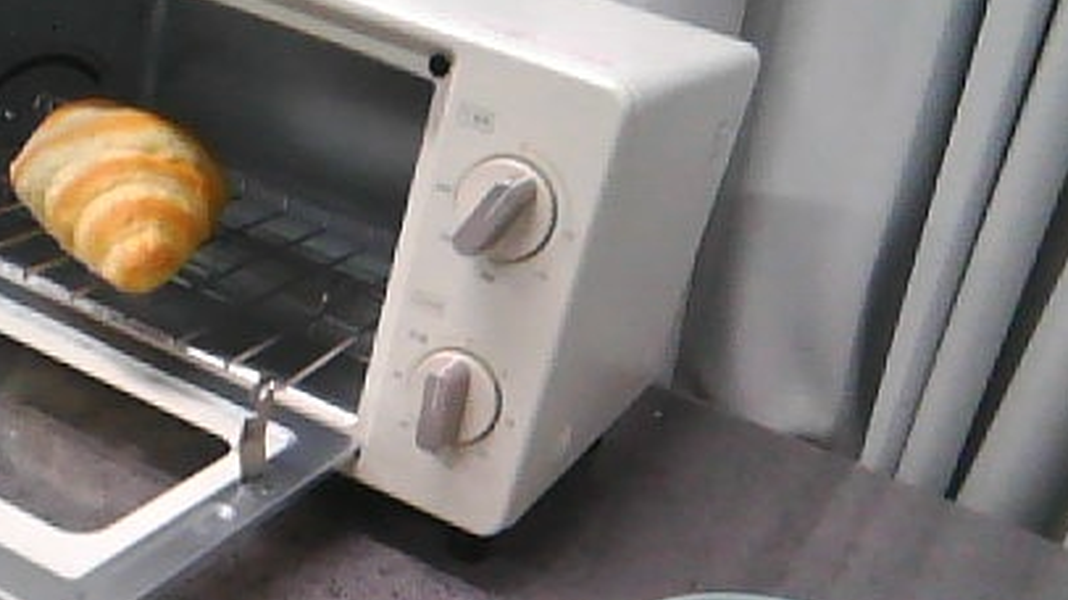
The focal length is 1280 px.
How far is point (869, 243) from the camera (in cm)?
69.7
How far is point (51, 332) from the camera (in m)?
0.532
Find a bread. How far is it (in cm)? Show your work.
Pixel: (124, 188)
Opposite edges: (61, 249), (178, 124)
Span in the image = √((178 - 61)² + (249 - 124)²) = 171 px
Real span ≈ 7.2 cm
Depth = focal length × real span / span in the image = 1280 × 7.2 / 171 = 53.9 cm
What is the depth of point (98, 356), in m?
0.523
